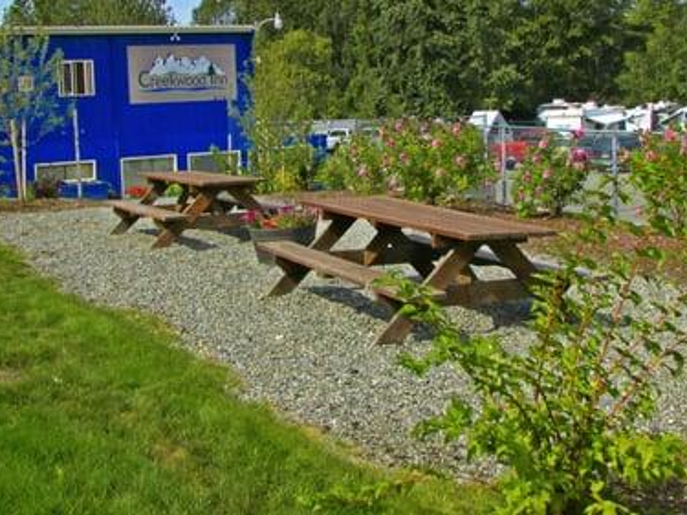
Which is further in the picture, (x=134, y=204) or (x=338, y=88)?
(x=338, y=88)

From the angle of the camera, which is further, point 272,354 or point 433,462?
point 272,354

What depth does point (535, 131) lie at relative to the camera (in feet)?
51.2

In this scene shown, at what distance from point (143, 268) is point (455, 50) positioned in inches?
1738

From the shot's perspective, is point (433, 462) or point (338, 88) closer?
point (433, 462)

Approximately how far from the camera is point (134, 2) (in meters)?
56.0

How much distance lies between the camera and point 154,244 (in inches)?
453

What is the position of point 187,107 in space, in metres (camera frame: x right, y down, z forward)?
(-3.99, -3.85, 28.74)

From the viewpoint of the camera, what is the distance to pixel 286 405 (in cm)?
573

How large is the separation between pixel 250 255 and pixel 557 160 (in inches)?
167

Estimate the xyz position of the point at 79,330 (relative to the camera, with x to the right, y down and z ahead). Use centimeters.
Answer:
(-171, 48, 729)

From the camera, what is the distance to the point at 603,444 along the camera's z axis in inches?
139

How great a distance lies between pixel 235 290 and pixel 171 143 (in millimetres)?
20270

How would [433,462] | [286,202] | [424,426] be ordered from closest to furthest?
[424,426], [433,462], [286,202]

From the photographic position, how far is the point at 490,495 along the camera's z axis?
4357mm

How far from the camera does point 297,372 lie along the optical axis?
637 centimetres

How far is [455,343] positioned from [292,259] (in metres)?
4.93

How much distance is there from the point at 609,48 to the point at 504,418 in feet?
247

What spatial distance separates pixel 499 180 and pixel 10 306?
8.67 m

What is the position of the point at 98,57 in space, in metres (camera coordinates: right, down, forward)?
(-5.93, -4.83, 27.13)

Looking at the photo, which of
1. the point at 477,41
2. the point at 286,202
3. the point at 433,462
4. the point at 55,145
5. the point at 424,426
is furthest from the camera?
the point at 477,41

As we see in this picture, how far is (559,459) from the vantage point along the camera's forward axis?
11.7 ft

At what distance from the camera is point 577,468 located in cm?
355
